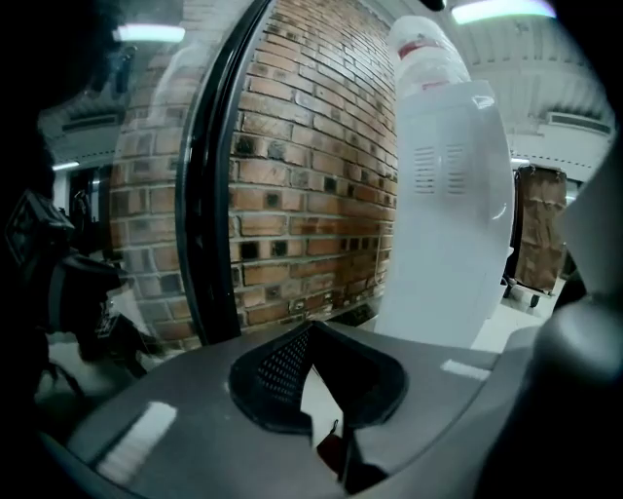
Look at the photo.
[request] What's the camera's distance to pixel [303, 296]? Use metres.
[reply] 0.44
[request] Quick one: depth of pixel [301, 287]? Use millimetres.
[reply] 425
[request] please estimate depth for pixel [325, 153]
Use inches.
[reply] 15
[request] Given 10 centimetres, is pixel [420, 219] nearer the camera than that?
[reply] No
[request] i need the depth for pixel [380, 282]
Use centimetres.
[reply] 66
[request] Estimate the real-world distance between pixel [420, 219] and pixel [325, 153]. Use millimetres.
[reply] 308
